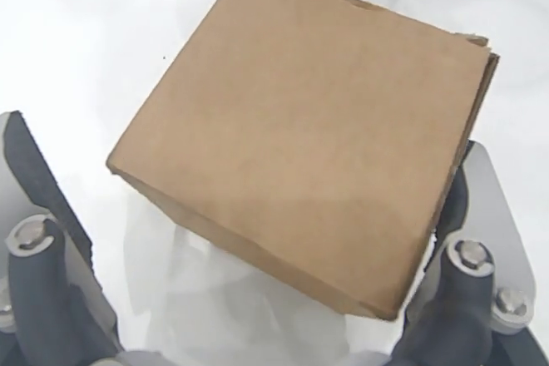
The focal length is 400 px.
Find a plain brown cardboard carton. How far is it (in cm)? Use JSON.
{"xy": [303, 132], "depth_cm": 10.1}
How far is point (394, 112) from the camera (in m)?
0.102
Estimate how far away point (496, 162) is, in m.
0.179
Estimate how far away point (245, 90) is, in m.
0.108
